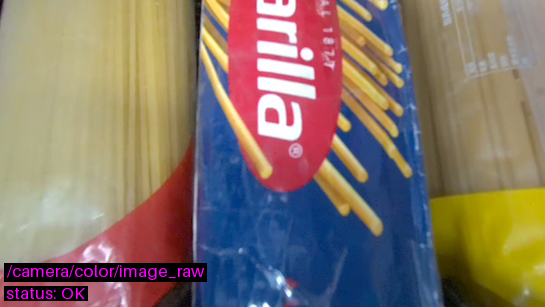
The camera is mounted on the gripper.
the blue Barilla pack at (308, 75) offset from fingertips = left: 1 millimeter, then up: 61 millimeters, then forward: 14 millimeters
